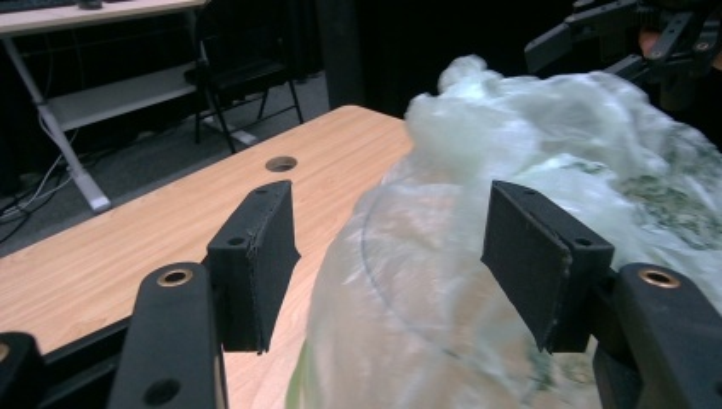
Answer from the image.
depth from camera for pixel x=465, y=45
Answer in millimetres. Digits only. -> 1169
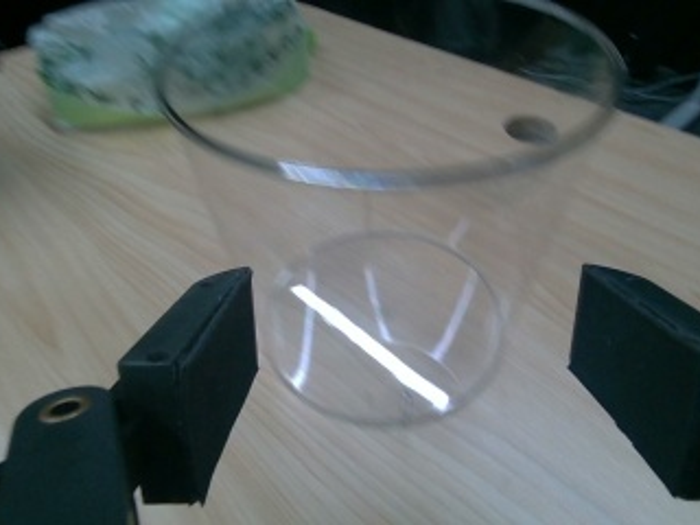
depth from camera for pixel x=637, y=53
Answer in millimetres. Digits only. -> 1838
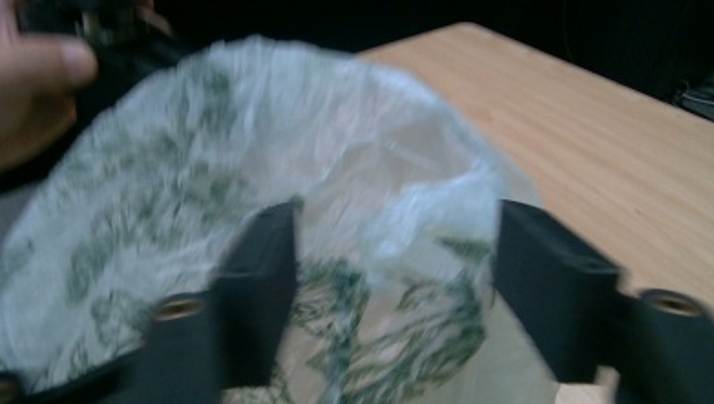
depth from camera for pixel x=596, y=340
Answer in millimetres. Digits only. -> 70
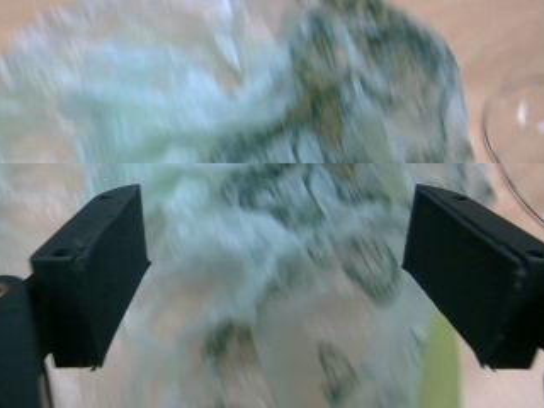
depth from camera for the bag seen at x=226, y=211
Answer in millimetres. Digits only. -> 215
